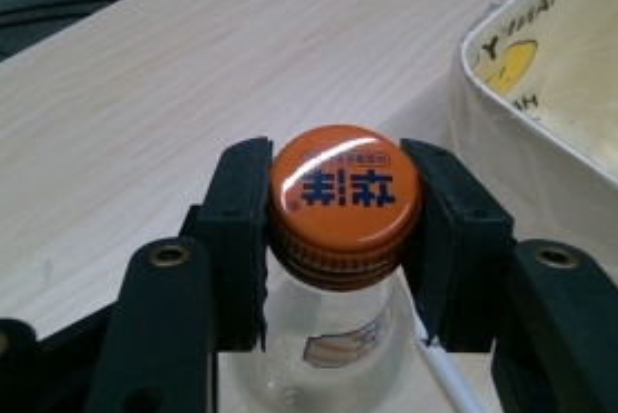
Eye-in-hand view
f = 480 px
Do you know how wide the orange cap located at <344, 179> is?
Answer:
2.6 cm
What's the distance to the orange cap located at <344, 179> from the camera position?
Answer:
9.0 cm
